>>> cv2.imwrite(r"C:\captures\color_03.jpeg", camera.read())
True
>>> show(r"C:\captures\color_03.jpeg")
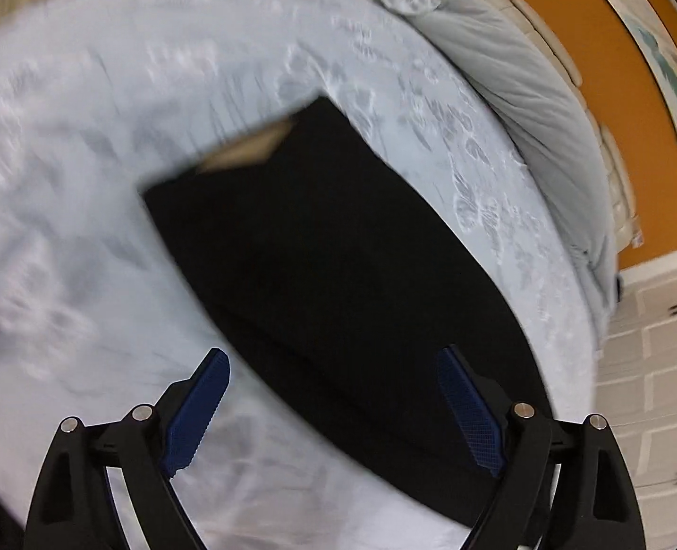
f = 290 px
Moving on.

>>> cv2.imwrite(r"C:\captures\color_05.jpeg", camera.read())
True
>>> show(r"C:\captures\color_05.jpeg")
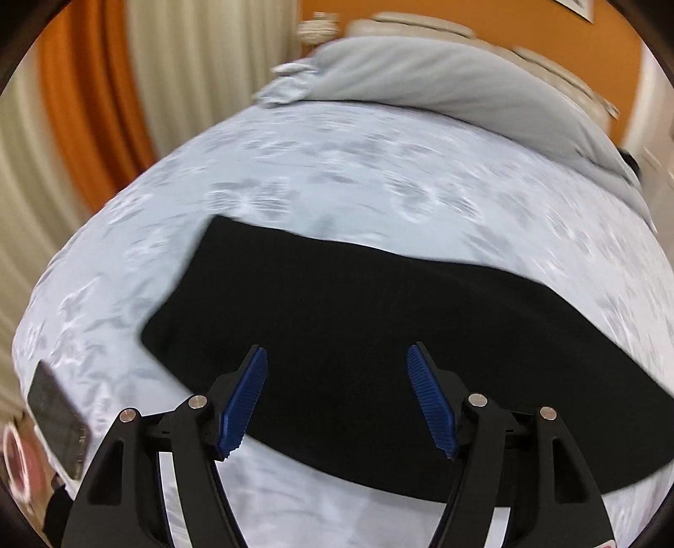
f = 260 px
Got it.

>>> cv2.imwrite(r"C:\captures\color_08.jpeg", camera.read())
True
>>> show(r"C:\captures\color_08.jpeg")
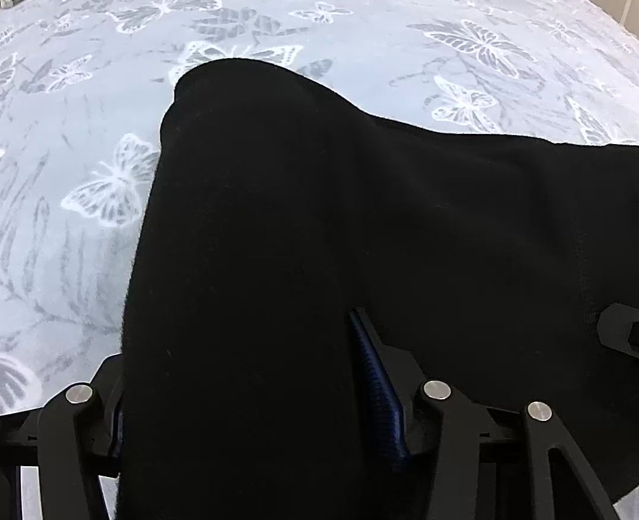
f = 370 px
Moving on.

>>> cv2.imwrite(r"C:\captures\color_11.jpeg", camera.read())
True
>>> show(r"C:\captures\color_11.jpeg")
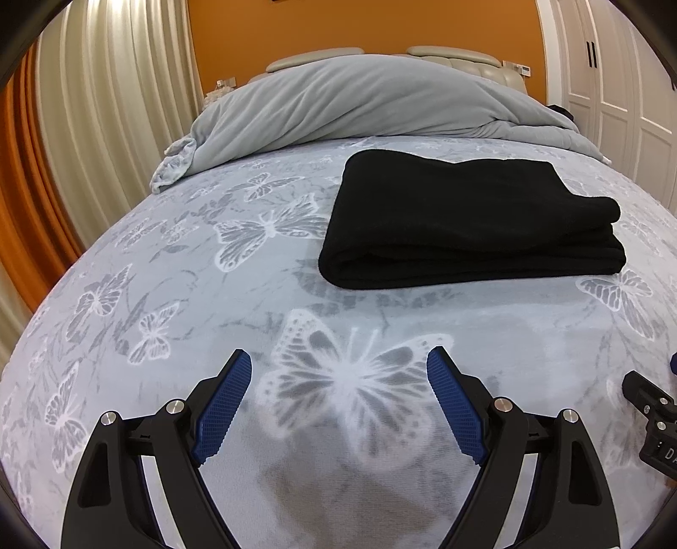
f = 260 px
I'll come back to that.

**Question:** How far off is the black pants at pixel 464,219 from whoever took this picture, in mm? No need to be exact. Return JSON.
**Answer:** {"value_mm": 171}

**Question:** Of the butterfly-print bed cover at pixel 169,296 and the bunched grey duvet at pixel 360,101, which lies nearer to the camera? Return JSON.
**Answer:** {"value": "butterfly-print bed cover"}

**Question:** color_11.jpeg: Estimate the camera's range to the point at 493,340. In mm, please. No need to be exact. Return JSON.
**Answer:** {"value_mm": 141}

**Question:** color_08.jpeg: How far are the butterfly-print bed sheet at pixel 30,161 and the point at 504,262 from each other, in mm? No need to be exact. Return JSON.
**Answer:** {"value_mm": 303}

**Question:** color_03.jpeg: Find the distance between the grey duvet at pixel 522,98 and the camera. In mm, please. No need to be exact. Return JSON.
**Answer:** {"value_mm": 547}

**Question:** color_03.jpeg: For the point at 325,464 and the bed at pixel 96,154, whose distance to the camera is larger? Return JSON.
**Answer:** {"value": "point at 325,464"}

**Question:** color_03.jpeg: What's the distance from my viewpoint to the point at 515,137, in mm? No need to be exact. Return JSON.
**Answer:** {"value_mm": 663}

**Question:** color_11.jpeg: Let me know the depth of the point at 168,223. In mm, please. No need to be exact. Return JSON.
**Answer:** {"value_mm": 380}

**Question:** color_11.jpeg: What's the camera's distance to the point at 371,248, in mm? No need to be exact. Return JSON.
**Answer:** {"value_mm": 171}

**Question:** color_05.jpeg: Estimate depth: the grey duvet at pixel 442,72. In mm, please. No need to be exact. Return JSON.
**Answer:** {"value_mm": 507}

